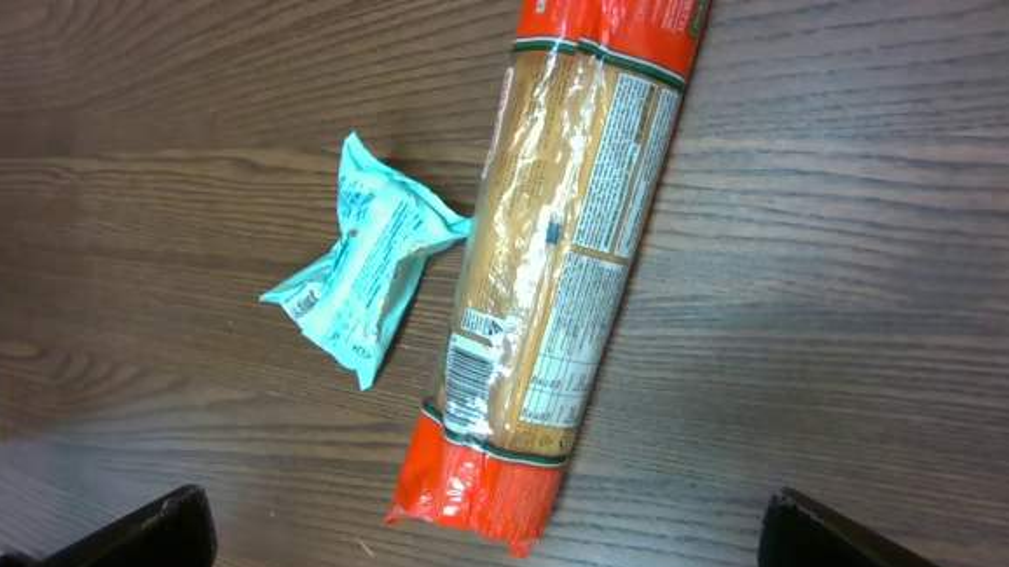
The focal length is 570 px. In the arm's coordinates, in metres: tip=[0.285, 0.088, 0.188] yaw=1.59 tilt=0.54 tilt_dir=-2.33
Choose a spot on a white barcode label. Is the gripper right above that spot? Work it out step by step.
White barcode label: pixel (472, 365)
Spot straight below the gripper: (644, 361)
Error right in the picture ~ -0.072 m
Error up in the picture ~ -0.001 m
Picture right, in the arm's axes = (cos(yaw), sin(yaw)) = (cos(1.59), sin(1.59)) = (-0.019, 1.000)
Picture up, in the arm's axes = (-sin(yaw), cos(yaw)) = (-1.000, -0.019)
Move = error right * picture right + error up * picture up = -0.072 * (-0.019, 1.000) + (-0.001) * (-1.000, -0.019) = (0.002, -0.072) m
Target = tip + move = (0.285, 0.088) + (0.002, -0.072) = (0.287, 0.016) m
Distance to move = sqrt(0.002**2 + (-0.072)**2) = 0.072 m
Lined up (within 0.02 m)? 0.072 >= 0.02, so no
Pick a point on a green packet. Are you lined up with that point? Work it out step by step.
Green packet: pixel (346, 295)
Spot straight below the gripper: (644, 361)
Error right in the picture ~ -0.155 m
Error up in the picture ~ 0.030 m
Picture right, in the arm's axes = (cos(yaw), sin(yaw)) = (cos(1.59), sin(1.59)) = (-0.019, 1.000)
Picture up, in the arm's axes = (-sin(yaw), cos(yaw)) = (-1.000, -0.019)
Move = error right * picture right + error up * picture up = -0.155 * (-0.019, 1.000) + 0.030 * (-1.000, -0.019) = (-0.027, -0.156) m
Target = tip + move = (0.285, 0.088) + (-0.027, -0.156) = (0.258, -0.068) m
Distance to move = sqrt((-0.027)**2 + (-0.156)**2) = 0.158 m
Lined up (within 0.02 m)? 0.158 >= 0.02, so no
